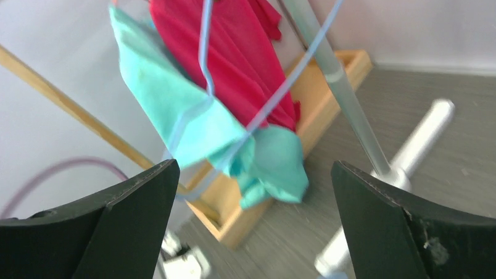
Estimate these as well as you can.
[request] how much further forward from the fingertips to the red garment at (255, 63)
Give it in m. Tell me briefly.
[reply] Close to 0.396m.
